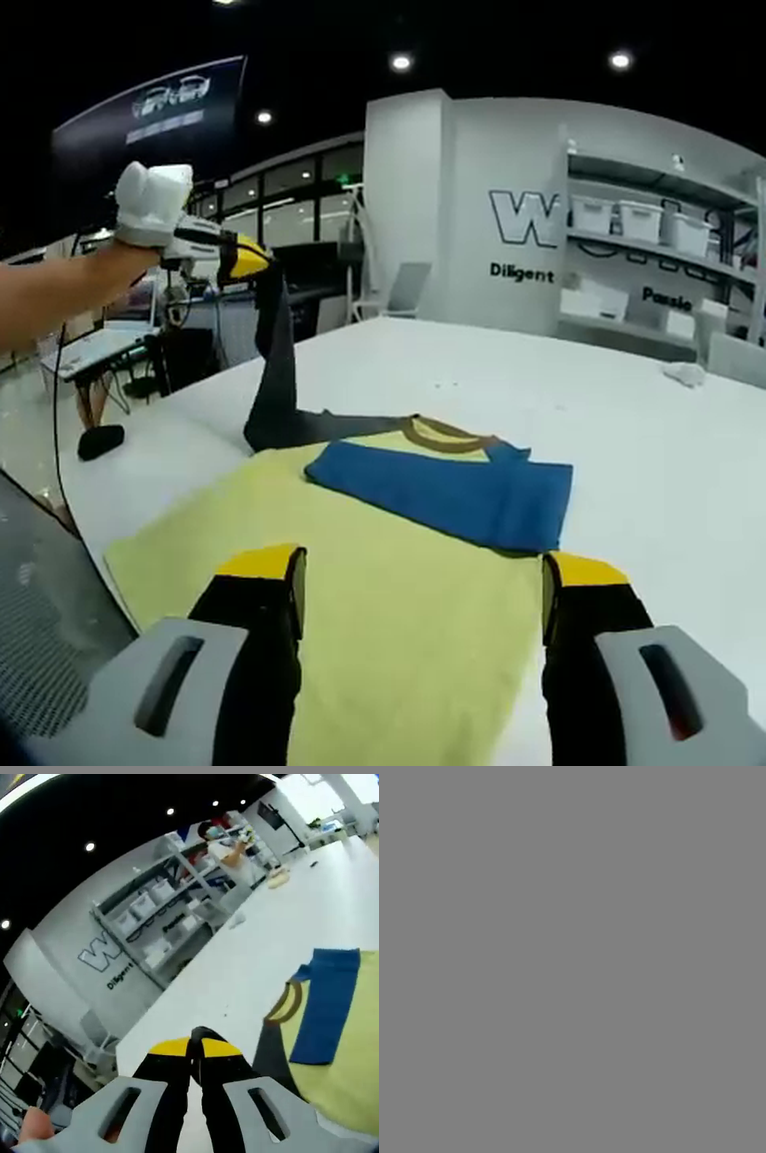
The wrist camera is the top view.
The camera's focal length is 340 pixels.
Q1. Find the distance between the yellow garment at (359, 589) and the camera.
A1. 9 in

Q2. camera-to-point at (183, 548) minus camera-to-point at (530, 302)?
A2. -88 in

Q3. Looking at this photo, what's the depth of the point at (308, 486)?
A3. 14 in

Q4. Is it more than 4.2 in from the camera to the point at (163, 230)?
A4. yes

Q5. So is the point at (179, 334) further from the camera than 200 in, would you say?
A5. no

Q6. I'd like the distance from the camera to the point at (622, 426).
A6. 18 in

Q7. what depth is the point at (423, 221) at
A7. 96 in

